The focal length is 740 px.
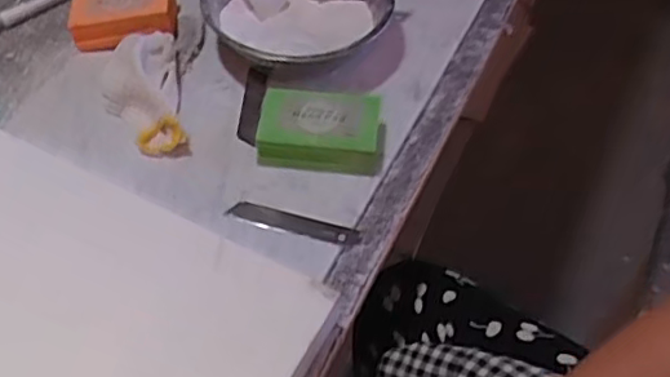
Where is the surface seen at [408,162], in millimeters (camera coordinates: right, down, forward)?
(60, -22, 616)

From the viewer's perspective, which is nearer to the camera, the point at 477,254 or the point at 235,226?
the point at 235,226

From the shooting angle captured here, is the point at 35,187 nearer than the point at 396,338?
Yes

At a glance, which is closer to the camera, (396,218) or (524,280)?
(396,218)

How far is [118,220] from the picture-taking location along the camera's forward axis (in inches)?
19.96

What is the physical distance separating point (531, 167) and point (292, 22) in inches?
49.85

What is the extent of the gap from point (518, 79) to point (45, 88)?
124.8 centimetres

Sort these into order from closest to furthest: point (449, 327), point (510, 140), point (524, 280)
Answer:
point (449, 327) → point (510, 140) → point (524, 280)

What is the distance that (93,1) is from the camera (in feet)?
2.200

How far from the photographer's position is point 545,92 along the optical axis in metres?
1.744

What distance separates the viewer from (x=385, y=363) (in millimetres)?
606

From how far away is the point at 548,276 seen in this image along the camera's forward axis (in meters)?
1.999

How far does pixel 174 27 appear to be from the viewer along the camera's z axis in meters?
0.666

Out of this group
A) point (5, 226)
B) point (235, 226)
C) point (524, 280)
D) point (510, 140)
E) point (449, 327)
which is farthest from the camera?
point (524, 280)

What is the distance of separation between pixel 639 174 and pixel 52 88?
1652mm

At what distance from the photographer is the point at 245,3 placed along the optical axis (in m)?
0.681

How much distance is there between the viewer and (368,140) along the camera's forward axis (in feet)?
1.920

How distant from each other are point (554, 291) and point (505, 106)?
0.581 meters

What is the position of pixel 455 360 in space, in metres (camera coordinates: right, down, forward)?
(0.090, 0.130, 0.566)

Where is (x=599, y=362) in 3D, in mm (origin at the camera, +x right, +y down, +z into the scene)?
(141, 93, 408)

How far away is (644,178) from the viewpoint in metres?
1.951

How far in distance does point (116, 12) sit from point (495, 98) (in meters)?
1.137

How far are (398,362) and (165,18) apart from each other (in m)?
0.357
